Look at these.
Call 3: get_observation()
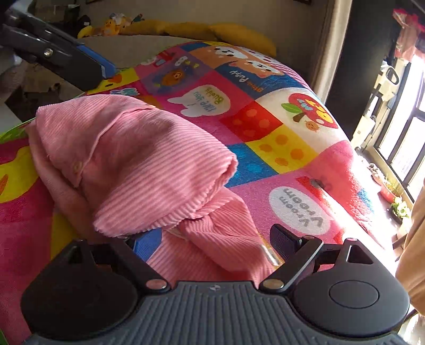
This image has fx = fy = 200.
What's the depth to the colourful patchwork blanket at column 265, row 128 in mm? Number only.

376

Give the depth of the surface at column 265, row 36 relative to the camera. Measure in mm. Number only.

919

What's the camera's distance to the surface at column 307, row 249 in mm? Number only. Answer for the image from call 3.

79

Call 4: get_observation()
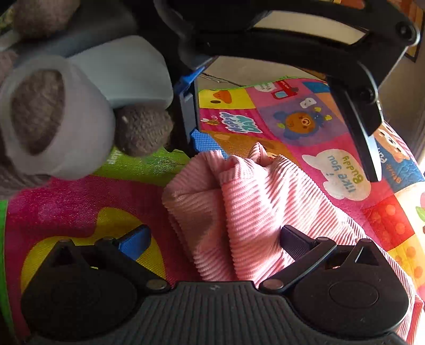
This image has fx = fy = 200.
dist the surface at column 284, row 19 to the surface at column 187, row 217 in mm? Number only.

1610

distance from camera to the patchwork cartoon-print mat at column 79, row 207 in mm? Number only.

146

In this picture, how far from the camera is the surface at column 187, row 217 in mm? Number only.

141

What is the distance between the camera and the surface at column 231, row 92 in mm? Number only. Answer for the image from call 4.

616

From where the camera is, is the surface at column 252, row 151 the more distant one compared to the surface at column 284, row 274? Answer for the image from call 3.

Yep.

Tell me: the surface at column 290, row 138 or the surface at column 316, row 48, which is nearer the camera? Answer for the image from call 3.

surface at column 290, row 138

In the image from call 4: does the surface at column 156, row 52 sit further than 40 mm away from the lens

Yep.

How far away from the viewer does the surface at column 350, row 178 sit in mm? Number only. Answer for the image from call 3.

280

